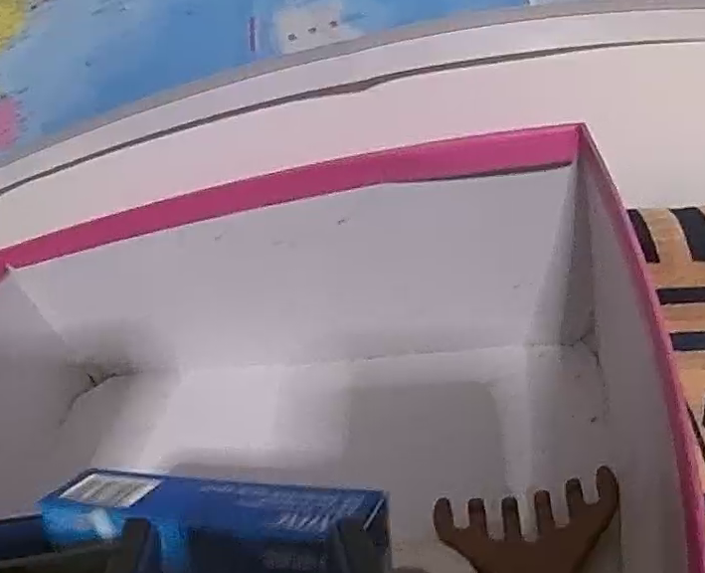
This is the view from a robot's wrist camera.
closer to camera (point [36, 339] vs point [529, 387])	point [529, 387]
point [309, 298] distance from viewpoint (inches)	10.8
point [268, 85] z distance from camera (inches)	10.2
depth order point [693, 45] vs point [486, 361] - farther	point [486, 361]
